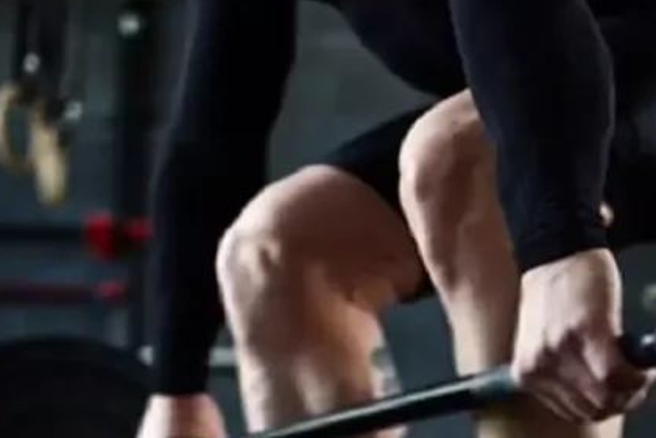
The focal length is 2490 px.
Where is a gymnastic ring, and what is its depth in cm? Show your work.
Position in the image: (47, 158)
Edges: (39, 105), (56, 206)
Apparent size = sqrt((56 - 39)^2 + (206 - 105)^2) = 102 px
Actual size: about 19.1 cm
Depth = focal length * actual size / apparent size = 2490 * 19.1 / 102 = 466.3 cm
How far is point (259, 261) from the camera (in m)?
2.744
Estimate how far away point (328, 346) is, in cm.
276.6
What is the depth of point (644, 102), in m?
2.551
